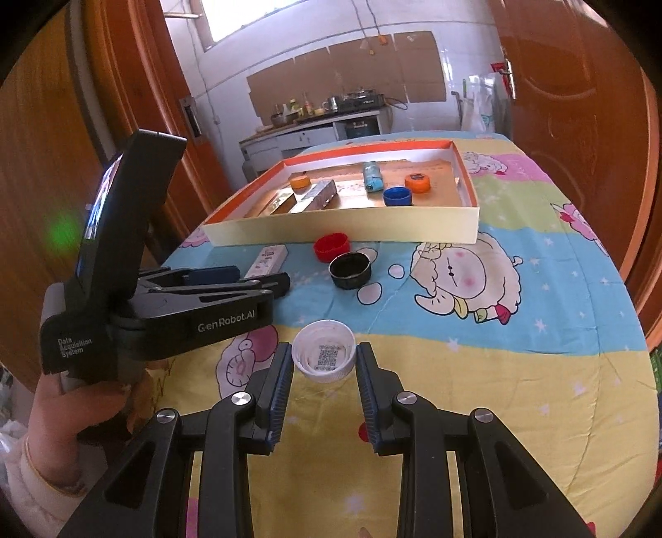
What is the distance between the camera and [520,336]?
4.52 inches

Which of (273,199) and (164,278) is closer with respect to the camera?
(164,278)

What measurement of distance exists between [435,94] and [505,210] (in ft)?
6.854

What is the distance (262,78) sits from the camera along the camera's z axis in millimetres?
1824

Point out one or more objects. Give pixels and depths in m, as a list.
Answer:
- white cap (324, 353): 0.124 m

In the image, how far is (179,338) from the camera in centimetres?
9.1

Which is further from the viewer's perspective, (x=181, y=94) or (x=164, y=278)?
(x=181, y=94)

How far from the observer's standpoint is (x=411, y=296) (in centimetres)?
16.2

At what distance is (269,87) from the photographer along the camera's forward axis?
1886mm

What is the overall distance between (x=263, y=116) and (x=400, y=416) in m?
2.770

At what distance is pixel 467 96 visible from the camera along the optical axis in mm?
1414

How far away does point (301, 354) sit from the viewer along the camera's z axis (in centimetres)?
12.1

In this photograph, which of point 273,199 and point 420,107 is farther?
point 420,107

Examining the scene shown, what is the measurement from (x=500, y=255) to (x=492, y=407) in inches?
4.76

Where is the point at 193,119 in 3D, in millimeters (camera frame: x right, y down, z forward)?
(-241, -298, 347)

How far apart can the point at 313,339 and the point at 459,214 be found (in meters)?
0.141

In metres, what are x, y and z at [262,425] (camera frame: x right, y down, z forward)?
(-0.020, 0.045, 0.070)

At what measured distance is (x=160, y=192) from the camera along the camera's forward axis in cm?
8.8
